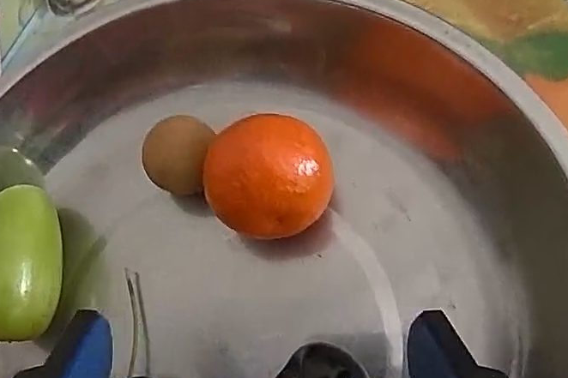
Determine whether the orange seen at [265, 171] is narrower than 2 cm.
No.
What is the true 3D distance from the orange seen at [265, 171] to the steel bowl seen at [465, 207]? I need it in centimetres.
6.3 cm.
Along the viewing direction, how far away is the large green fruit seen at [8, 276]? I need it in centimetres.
14.7 cm.
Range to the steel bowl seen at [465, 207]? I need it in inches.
5.9 in.
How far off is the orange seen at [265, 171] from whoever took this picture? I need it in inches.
5.5 in.
